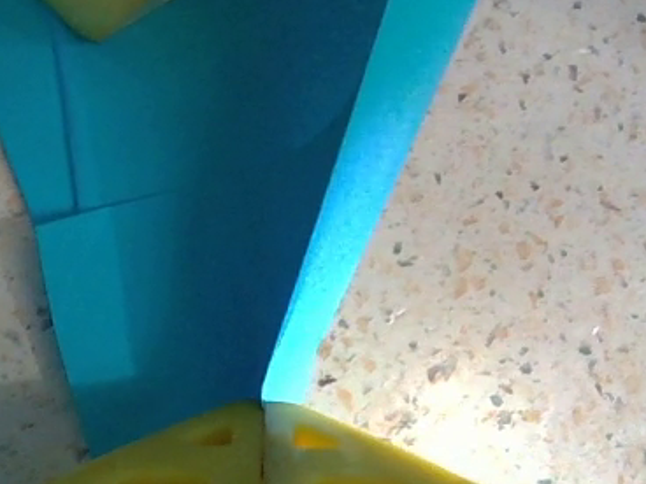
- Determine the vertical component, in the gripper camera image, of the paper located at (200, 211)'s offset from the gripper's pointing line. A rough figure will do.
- 0.02 metres up.
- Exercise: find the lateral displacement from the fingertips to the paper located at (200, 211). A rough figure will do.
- 0.01 metres left.
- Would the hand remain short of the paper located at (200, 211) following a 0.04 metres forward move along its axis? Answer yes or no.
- No.
